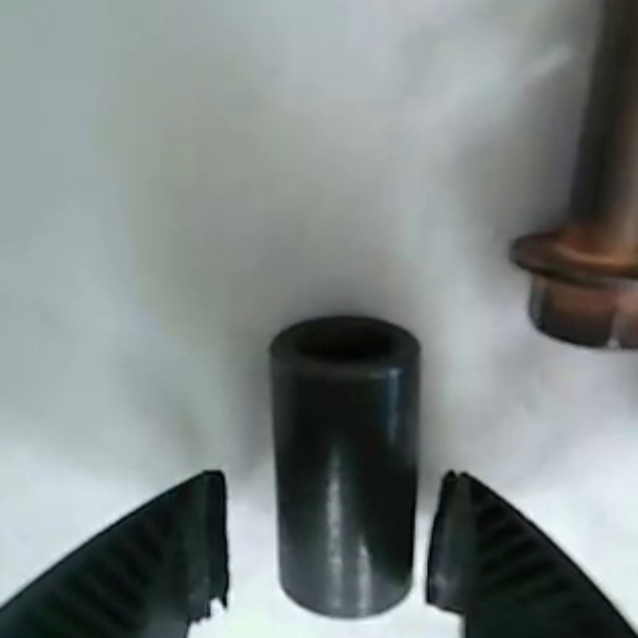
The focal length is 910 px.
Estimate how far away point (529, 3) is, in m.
0.108
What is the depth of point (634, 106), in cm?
10.1
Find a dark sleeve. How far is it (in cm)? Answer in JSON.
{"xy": [343, 464], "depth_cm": 11.9}
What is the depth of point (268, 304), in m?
0.126
